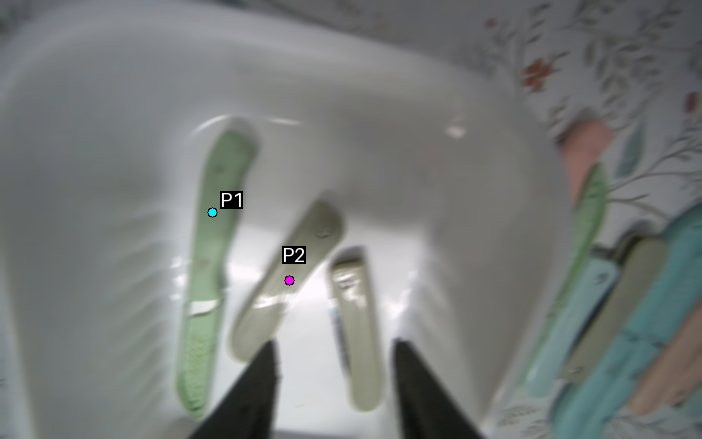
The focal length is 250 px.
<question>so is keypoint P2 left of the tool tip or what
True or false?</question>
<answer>True</answer>
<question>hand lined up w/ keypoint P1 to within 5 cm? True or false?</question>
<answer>False</answer>
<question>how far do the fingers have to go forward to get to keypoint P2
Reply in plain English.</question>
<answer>About 4.7 cm along the axis.</answer>
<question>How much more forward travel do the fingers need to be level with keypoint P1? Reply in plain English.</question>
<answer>Around 4.6 cm forward.</answer>
